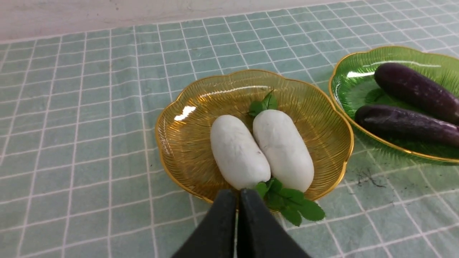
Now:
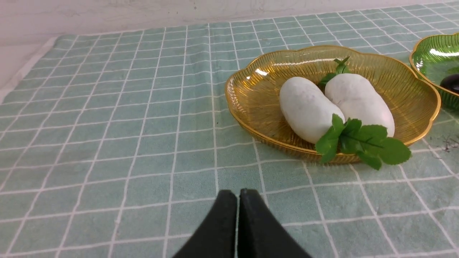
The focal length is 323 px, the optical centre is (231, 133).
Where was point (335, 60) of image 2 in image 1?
[263, 88]
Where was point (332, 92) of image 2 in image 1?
[259, 134]
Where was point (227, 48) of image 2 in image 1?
[156, 61]
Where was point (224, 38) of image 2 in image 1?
[152, 46]
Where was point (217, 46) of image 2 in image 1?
[144, 58]
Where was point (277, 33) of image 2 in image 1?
[207, 41]
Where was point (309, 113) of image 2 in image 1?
[238, 168]
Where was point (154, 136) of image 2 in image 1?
[85, 188]
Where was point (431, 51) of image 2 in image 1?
[349, 73]
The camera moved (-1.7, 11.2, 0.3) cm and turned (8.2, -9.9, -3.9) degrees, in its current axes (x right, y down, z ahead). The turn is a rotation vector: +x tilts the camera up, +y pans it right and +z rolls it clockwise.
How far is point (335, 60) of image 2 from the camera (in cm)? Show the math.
In image 1: (263, 88)
Lens distortion: small
Corrected for the turn = (263, 88) rotated by (-8.2, 9.9, 3.9) degrees = (322, 138)
Parallax in y = 138 - 60 = 78 px
Pixels from centre = 138 - 133 = 5 px
Depth = (focal length × move down - pixels from centre × move ahead) / parallax = (323 × 11.2 - 5 × 0.3) / 78 = (3617.6 - 1.5) / 78 = 3616.1 / 78 = 46.4 cm
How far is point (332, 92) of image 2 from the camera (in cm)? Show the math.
In image 1: (259, 134)
Lens distortion: small
Corrected for the turn = (259, 134) rotated by (-8.2, 9.9, 3.9) degrees = (316, 185)
Parallax in y = 185 - 92 = 93 px
Pixels from centre = 185 - 133 = 52 px
Depth = (focal length × move down - pixels from centre × move ahead) / parallax = (323 × 11.2 - 52 × 0.3) / 93 = (3617.6 - 15.6) / 93 = 3602 / 93 = 38.7 cm
